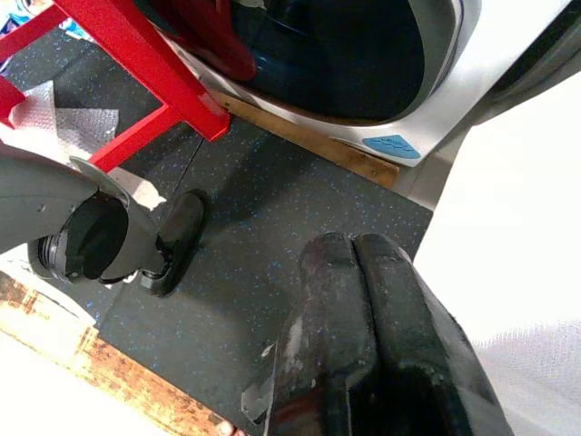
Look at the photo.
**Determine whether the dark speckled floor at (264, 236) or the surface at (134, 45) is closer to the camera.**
It's the surface at (134, 45).

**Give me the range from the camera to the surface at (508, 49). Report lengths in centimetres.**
Close to 32.4 cm.

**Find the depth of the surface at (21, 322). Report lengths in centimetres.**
Depth: 77.2 cm.

